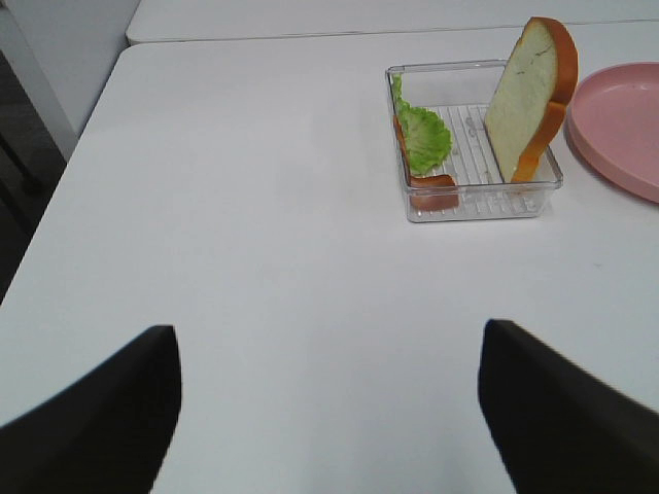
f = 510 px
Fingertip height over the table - 0.247 metres
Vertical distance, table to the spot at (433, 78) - 0.036 metres
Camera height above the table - 0.359 metres
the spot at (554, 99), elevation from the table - 0.105 metres
